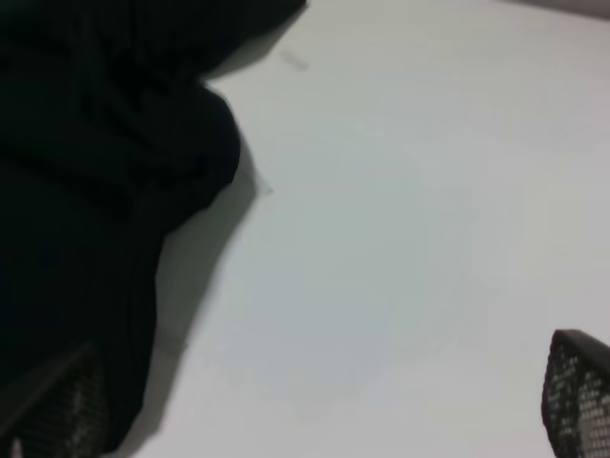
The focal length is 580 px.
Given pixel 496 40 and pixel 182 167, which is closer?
pixel 182 167

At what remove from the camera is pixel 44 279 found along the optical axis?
0.360m

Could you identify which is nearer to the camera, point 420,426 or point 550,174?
point 420,426

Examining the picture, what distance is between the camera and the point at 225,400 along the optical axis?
345mm

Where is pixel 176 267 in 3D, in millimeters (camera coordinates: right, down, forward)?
(-89, 26, 397)

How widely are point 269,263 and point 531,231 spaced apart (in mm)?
200

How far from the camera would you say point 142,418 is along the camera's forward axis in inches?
13.45

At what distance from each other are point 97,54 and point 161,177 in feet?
0.462

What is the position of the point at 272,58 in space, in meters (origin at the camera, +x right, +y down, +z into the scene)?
(-0.033, -0.159, 0.543)

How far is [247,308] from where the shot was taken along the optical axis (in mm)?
380

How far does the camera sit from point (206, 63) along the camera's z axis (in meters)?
0.525

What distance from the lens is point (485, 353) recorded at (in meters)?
0.376

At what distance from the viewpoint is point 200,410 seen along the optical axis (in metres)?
0.342

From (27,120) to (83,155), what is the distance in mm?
53

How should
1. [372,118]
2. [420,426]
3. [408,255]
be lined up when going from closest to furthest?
[420,426] → [408,255] → [372,118]

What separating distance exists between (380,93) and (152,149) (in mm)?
214

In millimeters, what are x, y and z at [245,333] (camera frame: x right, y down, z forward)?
(-39, 66, 369)

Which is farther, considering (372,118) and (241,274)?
(372,118)

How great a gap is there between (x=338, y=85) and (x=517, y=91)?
16.5 centimetres

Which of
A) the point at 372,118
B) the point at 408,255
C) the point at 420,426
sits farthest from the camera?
the point at 372,118

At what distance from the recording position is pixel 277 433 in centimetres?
33.8

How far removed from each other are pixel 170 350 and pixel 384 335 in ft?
0.447

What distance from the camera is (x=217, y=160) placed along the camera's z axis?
0.437 m
